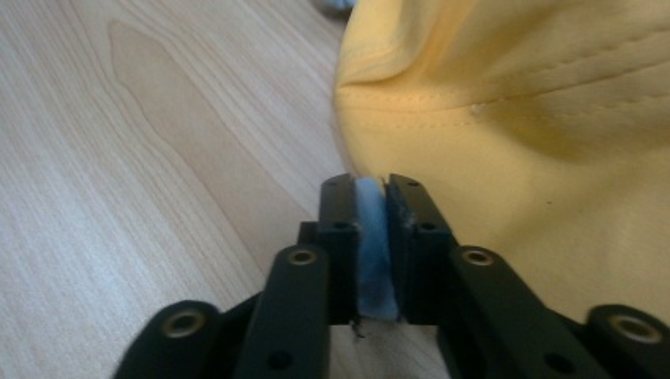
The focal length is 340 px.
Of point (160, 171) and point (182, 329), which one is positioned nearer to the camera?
point (182, 329)

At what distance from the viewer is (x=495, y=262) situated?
69mm

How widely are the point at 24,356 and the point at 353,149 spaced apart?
11.1cm

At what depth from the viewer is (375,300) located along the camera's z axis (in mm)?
88

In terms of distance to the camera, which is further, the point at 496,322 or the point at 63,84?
the point at 63,84

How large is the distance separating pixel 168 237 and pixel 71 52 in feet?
0.303

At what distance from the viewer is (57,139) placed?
0.121 metres

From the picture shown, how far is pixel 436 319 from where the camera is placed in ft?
0.261

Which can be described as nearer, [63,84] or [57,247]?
[57,247]

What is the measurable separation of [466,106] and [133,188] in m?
0.124

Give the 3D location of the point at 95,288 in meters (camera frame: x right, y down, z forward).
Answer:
(-0.071, 0.030, 0.101)

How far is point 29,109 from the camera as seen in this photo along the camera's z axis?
12.4 centimetres

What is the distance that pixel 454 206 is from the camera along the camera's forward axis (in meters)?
0.113

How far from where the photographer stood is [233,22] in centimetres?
15.5

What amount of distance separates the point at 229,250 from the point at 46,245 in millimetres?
55

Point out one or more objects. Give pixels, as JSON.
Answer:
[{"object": "cap", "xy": [538, 119]}]

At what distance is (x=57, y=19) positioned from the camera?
0.473ft

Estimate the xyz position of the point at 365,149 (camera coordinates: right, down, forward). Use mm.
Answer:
(11, -14, 118)
